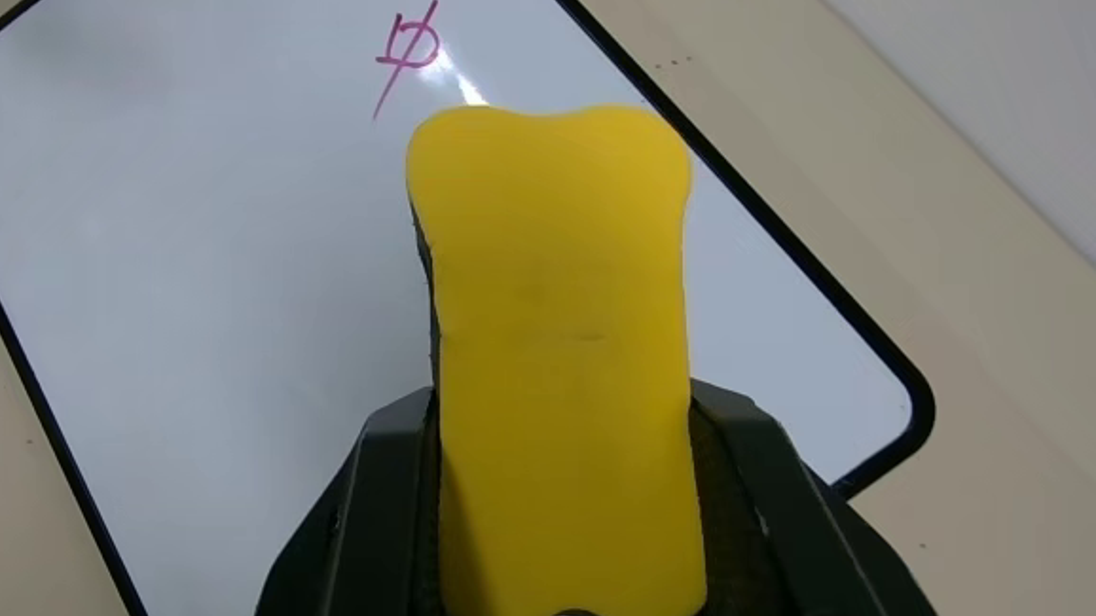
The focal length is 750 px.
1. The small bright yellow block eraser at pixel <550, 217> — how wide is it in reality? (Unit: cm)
The small bright yellow block eraser at pixel <550, 217> measures 2.9 centimeters across.
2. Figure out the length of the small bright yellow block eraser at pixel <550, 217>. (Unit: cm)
The object referred to as the small bright yellow block eraser at pixel <550, 217> is roughly 6.1 centimeters long.
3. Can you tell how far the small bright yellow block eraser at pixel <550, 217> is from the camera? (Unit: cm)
The z-distance from the camera to the small bright yellow block eraser at pixel <550, 217> is 9.2 centimeters.
